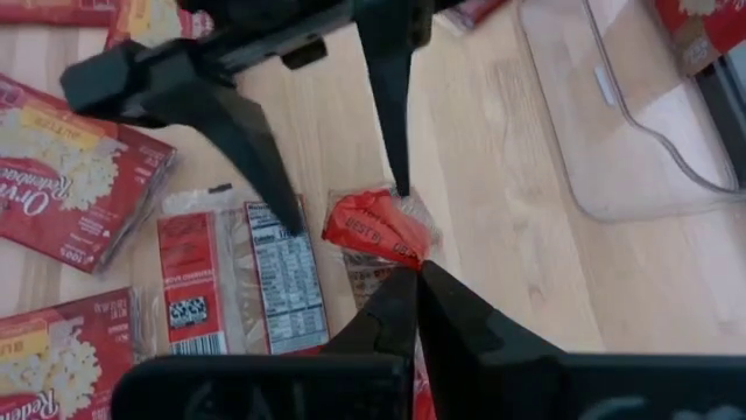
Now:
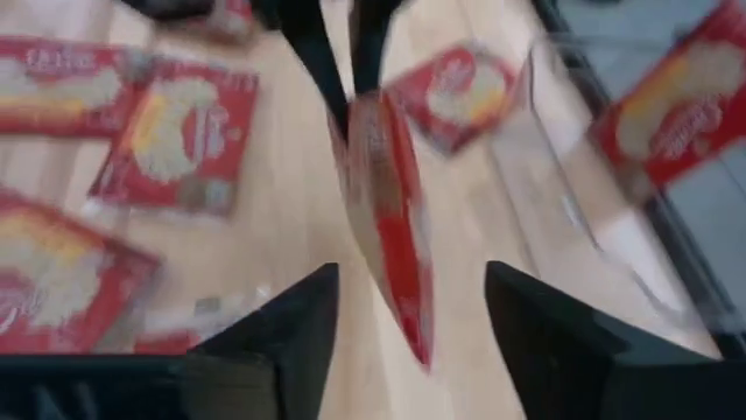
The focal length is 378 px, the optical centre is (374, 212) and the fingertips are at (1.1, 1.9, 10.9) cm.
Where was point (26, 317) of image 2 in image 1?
[57, 202]
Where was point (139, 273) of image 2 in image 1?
[152, 160]
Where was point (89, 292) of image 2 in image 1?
[108, 177]
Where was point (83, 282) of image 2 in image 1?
[102, 168]
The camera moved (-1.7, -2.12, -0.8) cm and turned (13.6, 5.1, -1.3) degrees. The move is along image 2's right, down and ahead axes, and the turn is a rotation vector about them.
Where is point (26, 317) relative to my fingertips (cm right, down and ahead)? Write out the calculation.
Same point in image 1: (57, 202)
Lens distortion: small
Without the rotation = (57, 202) rotated by (-13.6, -5.1, 1.3) degrees = (-14, 288)
Parallax in x = -14 - 26 = -40 px
Pixels from centre = -14 - 374 = -388 px
Depth = (focal length * move right - pixels from centre * move ahead) / parallax = (378 * (-1.7) - (-388) * (-0.8)) / (-40) = (-642.6 - 310.4) / (-40) = -953 / (-40) = 23.8 cm
Right of the camera ~ -22.2 cm
Down from the camera ~ 6.7 cm
From the fingertips = (right, down, depth) - fingertips = (-22.2, 6.7, 23.8) - (1.1, 1.9, 10.9) = (-23.3, 4.8, 12.9) cm
Is that point where the fingertips would close? no
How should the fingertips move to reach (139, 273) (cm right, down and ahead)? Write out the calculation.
Same point in image 1: (152, 160)
Lens distortion: small
Without the rotation = (152, 160) rotated by (-13.6, -5.1, 1.3) degrees = (106, 244)
Parallax in x = 106 - 139 = -33 px
Pixels from centre = 106 - 374 = -268 px
Depth = (focal length * move right - pixels from centre * move ahead) / parallax = (378 * (-1.7) - (-268) * (-0.8)) / (-33) = (-642.6 - 214.4) / (-33) = -857 / (-33) = 26.0 cm
Right of the camera ~ -16.4 cm
Down from the camera ~ 4.3 cm
From the fingertips = (right, down, depth) - fingertips = (-16.4, 4.3, 26.0) - (1.1, 1.9, 10.9) = (-17.5, 2.4, 15.1) cm
Is that point where the fingertips would close? no
